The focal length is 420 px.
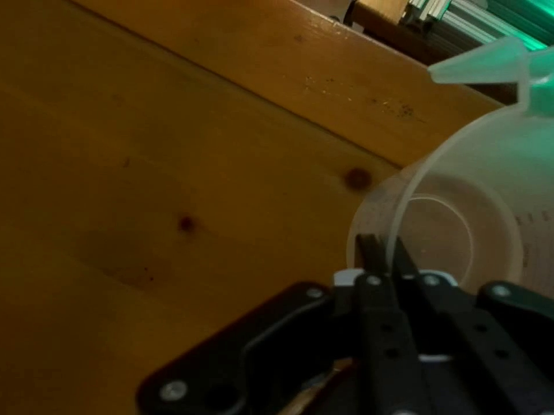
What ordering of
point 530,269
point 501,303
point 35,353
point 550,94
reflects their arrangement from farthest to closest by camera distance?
1. point 35,353
2. point 530,269
3. point 550,94
4. point 501,303

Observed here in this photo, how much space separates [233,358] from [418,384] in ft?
0.13

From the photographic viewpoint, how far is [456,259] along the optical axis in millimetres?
230

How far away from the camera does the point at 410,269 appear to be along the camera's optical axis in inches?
5.31

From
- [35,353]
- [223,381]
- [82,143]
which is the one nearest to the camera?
[223,381]

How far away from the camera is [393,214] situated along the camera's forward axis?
0.15 meters

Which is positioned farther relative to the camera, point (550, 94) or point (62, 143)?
point (62, 143)

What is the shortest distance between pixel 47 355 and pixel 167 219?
0.377 feet

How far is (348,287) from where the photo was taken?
13.1cm

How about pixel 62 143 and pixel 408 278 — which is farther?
pixel 62 143

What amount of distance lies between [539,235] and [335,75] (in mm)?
181

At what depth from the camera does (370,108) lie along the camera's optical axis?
12.31 inches

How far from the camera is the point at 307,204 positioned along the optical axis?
30.1 centimetres

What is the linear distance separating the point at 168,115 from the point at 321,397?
0.27m

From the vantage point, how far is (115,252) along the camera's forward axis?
0.30 metres

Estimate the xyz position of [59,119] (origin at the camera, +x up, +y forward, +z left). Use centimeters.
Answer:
(6.3, 31.2, 15.4)

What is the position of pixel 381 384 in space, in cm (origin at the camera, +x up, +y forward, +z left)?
(-3.2, 7.6, -1.9)

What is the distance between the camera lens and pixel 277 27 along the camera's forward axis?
0.32 meters

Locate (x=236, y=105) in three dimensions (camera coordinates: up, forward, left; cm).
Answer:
(7.5, 31.3, 2.9)

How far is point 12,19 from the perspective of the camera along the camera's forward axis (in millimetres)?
327

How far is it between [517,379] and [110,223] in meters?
0.28

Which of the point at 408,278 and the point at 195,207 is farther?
the point at 195,207

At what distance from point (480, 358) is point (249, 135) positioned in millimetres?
248
